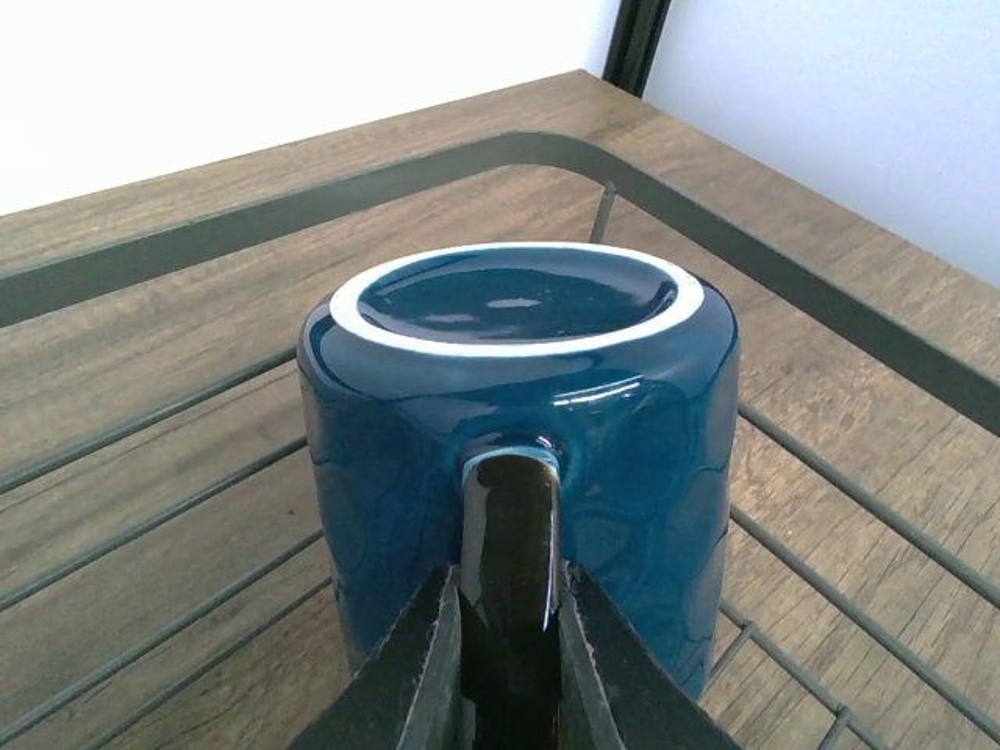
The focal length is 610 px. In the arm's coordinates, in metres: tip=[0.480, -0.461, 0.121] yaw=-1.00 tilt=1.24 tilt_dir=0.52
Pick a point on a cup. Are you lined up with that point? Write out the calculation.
Cup: pixel (516, 391)
Spot straight below the gripper: (510, 603)
Offset right in the picture ≈ -0.004 m
Offset up in the picture ≈ 0.018 m
Picture right, in the arm's axes = (cos(yaw), sin(yaw)) = (cos(-1.00), sin(-1.00)) = (0.540, -0.841)
Picture up, in the arm's axes = (-sin(yaw), cos(yaw)) = (0.841, 0.540)
Move = offset right × picture right + offset up × picture up = -0.004 × (0.540, -0.841) + 0.018 × (0.841, 0.540) = (0.013, 0.013) m
Goal = tip + move = (0.480, -0.461) + (0.013, 0.013) = (0.493, -0.448) m
Length of the move = √(0.013² + 0.013²) = 0.018 m
Lined up (within 0.02 m)? 0.018 < 0.02, so yes
